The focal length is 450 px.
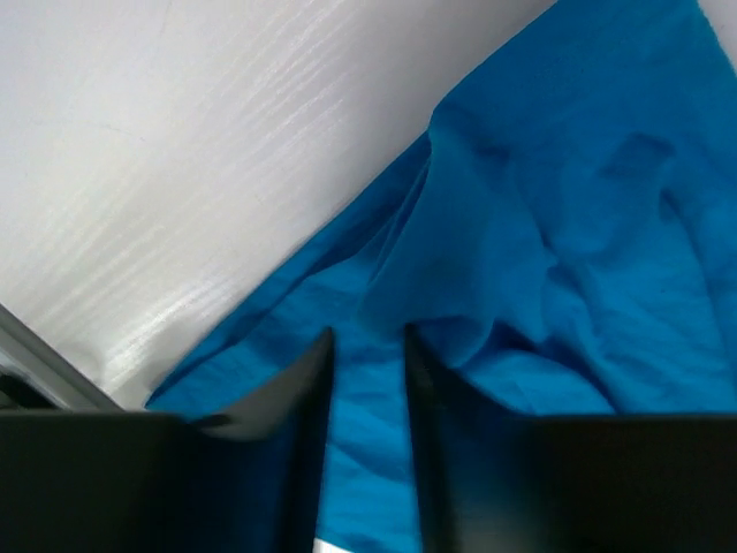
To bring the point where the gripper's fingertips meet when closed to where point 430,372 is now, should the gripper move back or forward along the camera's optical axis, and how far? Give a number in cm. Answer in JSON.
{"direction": "back", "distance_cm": 4.6}

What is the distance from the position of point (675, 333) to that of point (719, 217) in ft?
0.16

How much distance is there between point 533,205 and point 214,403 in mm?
187

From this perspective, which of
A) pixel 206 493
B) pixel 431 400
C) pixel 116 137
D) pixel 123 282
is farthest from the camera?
pixel 123 282

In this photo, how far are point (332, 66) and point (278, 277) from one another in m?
0.09

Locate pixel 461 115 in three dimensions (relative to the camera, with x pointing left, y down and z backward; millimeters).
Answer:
(-31, -58, -158)

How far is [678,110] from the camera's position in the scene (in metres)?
0.15

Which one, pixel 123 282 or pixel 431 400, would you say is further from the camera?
pixel 123 282

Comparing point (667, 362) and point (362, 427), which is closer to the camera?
point (667, 362)

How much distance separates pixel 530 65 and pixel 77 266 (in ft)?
0.71

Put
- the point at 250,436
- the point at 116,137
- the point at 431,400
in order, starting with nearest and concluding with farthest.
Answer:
the point at 250,436, the point at 431,400, the point at 116,137

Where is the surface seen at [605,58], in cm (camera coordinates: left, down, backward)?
(-7.7, -7.3, -14.7)

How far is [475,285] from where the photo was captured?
0.17 metres

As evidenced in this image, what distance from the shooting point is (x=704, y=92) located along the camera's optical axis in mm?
147

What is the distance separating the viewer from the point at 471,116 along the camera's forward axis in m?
0.16

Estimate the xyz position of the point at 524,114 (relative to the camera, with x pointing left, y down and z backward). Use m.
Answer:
(-0.053, -0.058, -0.157)

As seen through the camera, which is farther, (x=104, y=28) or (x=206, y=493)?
(x=104, y=28)

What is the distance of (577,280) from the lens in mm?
177

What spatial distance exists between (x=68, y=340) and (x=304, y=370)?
197mm

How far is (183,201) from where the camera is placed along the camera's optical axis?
19.2cm

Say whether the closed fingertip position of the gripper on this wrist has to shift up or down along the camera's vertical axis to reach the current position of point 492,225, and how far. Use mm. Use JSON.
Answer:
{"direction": "up", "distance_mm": 38}

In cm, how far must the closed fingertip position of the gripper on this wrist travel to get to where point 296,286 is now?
6.4

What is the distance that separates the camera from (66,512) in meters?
0.03

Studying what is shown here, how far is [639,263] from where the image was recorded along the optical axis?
17.0 centimetres

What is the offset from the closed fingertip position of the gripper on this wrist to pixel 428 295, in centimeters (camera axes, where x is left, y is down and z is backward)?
(-2.2, -1.2, -1.4)

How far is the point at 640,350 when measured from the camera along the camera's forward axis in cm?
18.5

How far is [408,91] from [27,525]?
16.1cm
